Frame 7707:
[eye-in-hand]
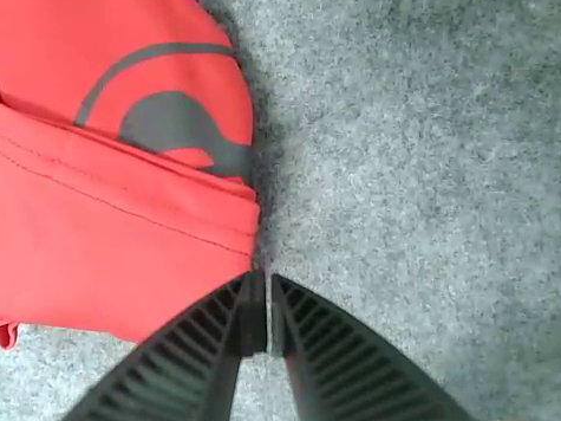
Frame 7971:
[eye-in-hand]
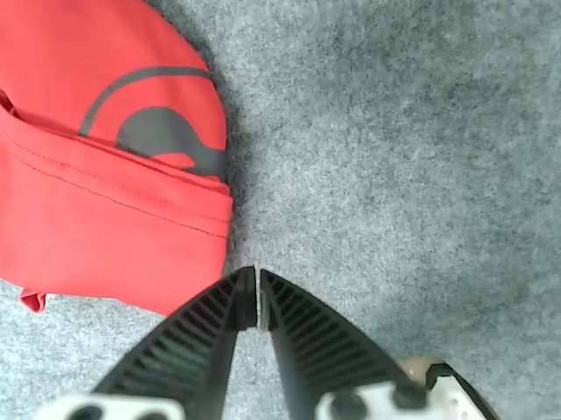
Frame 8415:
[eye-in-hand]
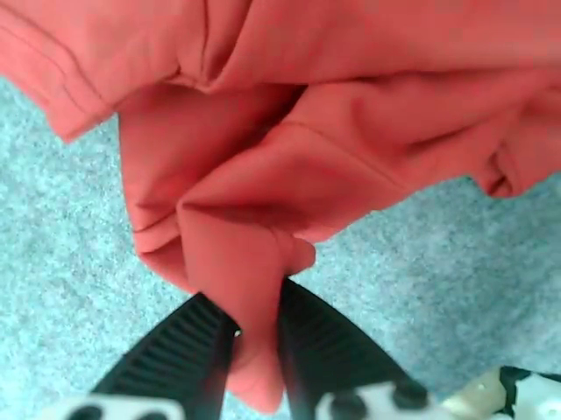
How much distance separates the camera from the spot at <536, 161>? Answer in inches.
Depth: 5.0 inches.
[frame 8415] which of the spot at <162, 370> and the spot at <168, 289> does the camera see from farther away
The spot at <168, 289> is farther.
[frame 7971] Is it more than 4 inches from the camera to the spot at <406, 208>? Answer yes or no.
yes
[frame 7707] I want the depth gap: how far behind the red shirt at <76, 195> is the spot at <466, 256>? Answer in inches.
1.7 inches.
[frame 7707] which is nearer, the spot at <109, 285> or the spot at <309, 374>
The spot at <309, 374> is closest.
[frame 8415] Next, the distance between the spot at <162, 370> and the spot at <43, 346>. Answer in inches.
It comes to 4.9 inches.
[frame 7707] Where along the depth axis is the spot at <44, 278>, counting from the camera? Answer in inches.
It's 8.2 inches away.
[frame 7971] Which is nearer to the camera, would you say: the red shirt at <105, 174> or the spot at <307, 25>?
It looks like the red shirt at <105, 174> is nearer.
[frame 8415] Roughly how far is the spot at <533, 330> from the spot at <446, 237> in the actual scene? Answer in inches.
I'd say 2.5 inches.
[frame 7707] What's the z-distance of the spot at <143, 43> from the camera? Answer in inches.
7.5 inches or so.
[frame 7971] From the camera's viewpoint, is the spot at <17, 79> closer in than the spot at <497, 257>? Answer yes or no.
yes
